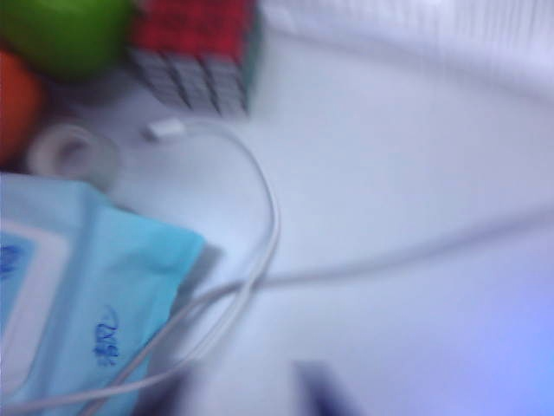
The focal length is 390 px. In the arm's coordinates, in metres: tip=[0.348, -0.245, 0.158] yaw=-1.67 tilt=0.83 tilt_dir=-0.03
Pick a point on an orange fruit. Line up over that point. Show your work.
Orange fruit: at (22, 93)
Going straight down, the gripper lands at: (283, 351)
Gap right in the picture ~ -0.141 m
Gap up in the picture ~ 0.130 m
Picture right, in the arm's axes = (cos(yaw), sin(yaw)) = (cos(-1.67), sin(-1.67)) = (-0.099, -0.995)
Picture up, in the arm's axes = (-sin(yaw), cos(yaw)) = (0.995, -0.099)
Move = gap right * picture right + gap up * picture up = -0.141 * (-0.099, -0.995) + 0.130 * (0.995, -0.099) = (0.143, 0.127) m
Goal = tip + move = (0.348, -0.245) + (0.143, 0.127) = (0.491, -0.118) m
Distance to move = sqrt(0.143**2 + 0.127**2) = 0.191 m
Already lined up (within 0.02 m)? 0.191 >= 0.02, so no
